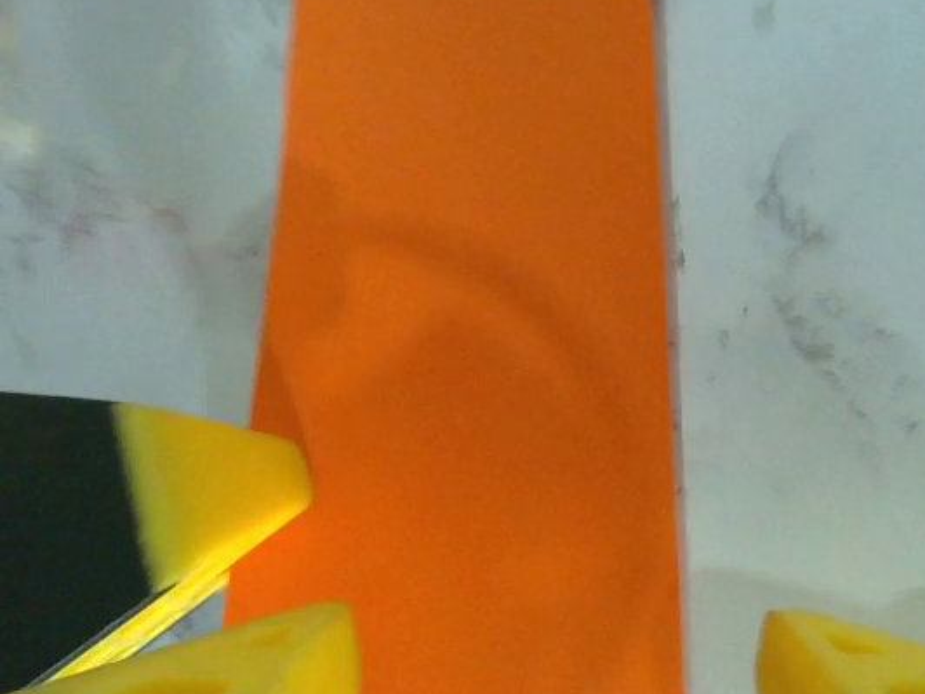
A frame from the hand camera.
In this picture, the orange paper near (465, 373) is left of the gripper or right? Answer in a sentence. Relative to the gripper, the orange paper is on the left.
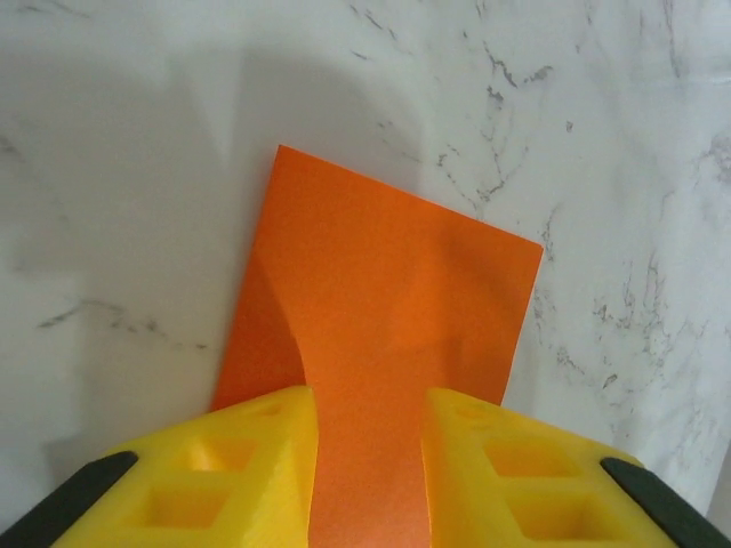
In this picture, the marble is left of the gripper or right? Answer in a sentence. Relative to the gripper, the marble is on the right.
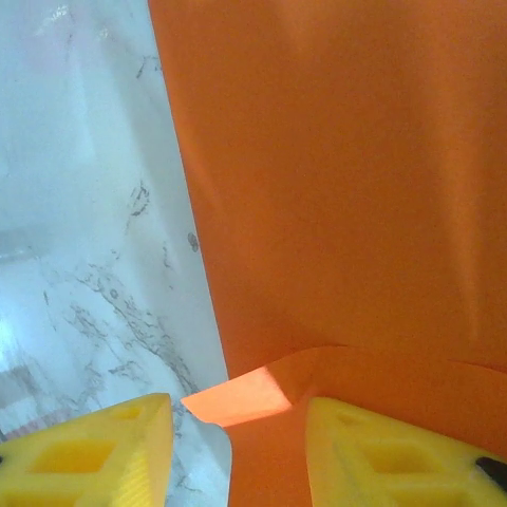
In this picture, the marble near (75, 287) is left of the gripper or right? Answer in a sentence. Relative to the gripper, the marble near (75, 287) is on the left.
